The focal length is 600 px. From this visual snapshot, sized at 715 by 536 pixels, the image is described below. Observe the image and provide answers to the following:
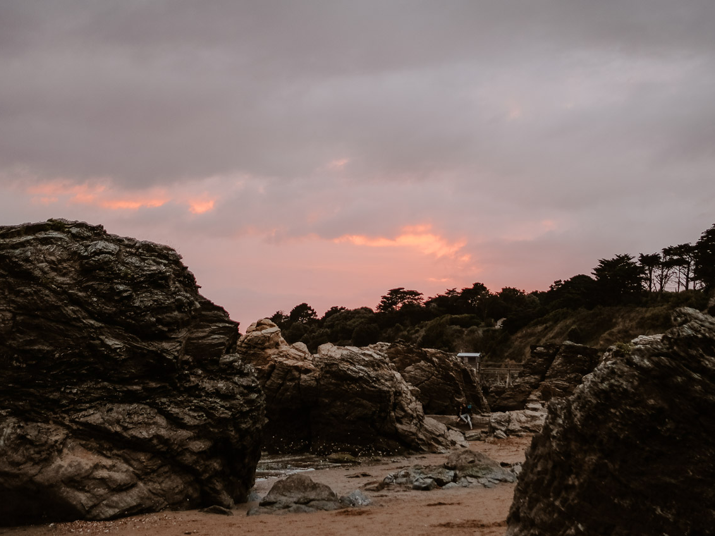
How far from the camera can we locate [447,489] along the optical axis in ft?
54.9

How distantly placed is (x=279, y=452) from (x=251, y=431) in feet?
39.8

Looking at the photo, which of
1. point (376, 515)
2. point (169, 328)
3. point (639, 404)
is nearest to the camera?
point (639, 404)

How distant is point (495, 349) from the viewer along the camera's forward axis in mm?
78425

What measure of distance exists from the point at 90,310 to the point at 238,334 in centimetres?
424

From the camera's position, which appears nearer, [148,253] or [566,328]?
[148,253]

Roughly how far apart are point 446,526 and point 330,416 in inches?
667

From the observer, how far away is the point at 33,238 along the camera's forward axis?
14.6 meters

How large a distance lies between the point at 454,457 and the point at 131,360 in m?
10.4

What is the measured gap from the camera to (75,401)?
13.6 metres

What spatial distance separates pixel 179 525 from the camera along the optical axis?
1236 cm

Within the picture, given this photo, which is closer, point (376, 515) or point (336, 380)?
point (376, 515)

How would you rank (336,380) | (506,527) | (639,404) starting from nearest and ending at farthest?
1. (639,404)
2. (506,527)
3. (336,380)

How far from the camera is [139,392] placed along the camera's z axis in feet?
47.6

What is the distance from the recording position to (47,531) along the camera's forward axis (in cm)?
1169

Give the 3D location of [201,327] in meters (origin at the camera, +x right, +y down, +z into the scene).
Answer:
(-4.23, 1.63, 16.45)

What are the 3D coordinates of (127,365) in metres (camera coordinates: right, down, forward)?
(-5.48, 2.33, 14.47)

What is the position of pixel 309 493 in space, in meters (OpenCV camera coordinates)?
(-1.16, 5.44, 14.58)

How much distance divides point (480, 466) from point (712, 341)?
12.4m

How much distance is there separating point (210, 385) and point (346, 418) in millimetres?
13035

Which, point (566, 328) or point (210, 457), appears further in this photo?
point (566, 328)

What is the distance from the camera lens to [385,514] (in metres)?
13.2

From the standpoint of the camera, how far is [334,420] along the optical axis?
2804cm
